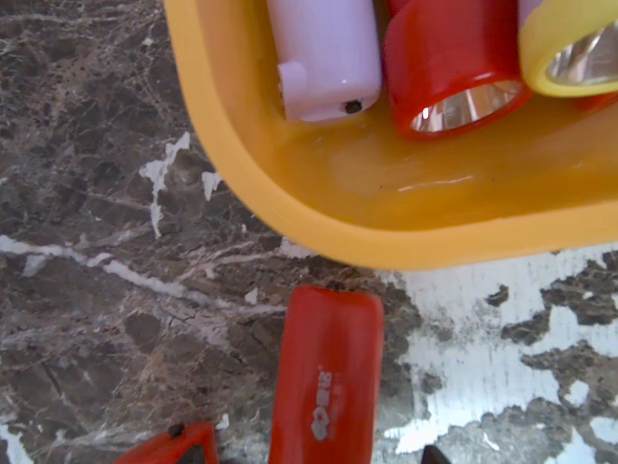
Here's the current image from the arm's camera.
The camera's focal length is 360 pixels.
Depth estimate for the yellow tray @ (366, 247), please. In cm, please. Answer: Maybe 8 centimetres.
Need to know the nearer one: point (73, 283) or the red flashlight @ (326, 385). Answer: Looks like the red flashlight @ (326, 385).
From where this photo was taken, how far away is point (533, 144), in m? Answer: The depth is 0.14 metres.
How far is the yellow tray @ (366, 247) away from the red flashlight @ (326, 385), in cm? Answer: Estimated: 5 centimetres.
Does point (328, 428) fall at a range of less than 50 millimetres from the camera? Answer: no
